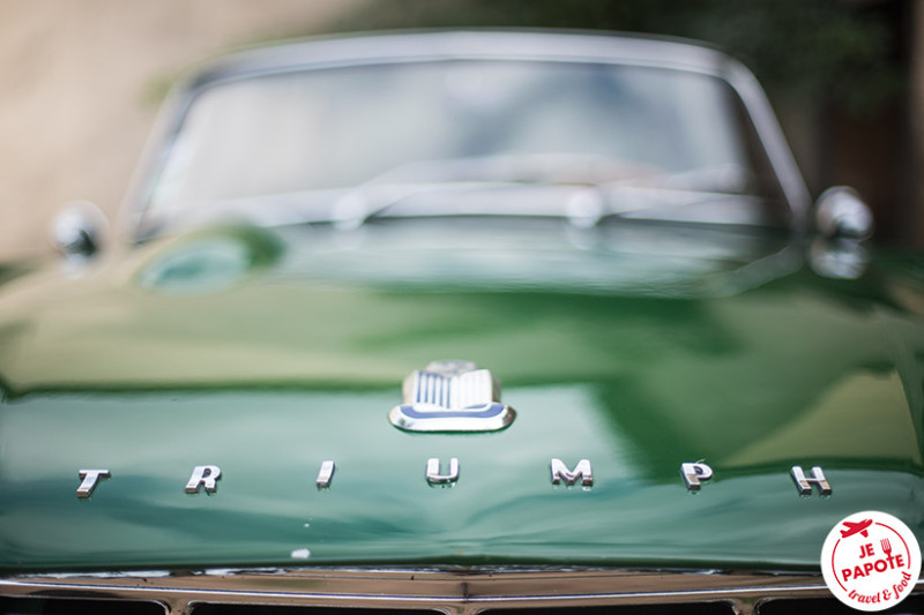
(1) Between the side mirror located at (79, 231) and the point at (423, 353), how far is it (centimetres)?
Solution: ~99.8 cm
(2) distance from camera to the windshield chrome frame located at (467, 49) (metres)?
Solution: Depth: 2.662 m.
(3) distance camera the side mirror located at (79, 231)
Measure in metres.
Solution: The camera is 2.592 m from the side mirror located at (79, 231).
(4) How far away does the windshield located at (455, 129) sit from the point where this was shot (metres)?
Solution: I'd estimate 2.545 m.
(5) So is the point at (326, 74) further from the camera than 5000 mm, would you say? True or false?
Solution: False
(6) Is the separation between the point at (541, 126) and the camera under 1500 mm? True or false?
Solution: False
